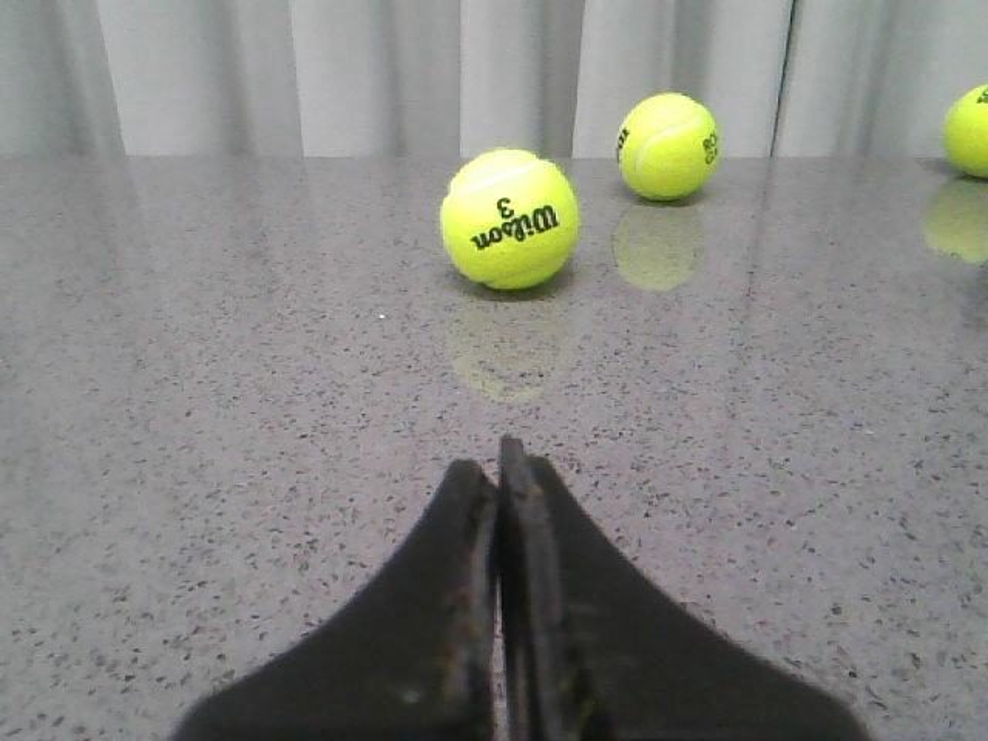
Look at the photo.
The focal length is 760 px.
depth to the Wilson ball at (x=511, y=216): 355 mm
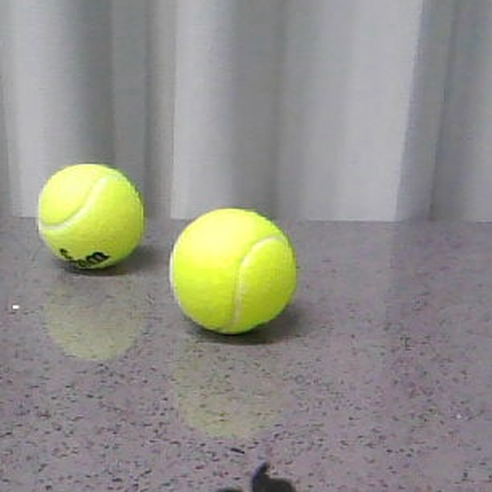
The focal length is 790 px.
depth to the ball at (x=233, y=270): 399 mm
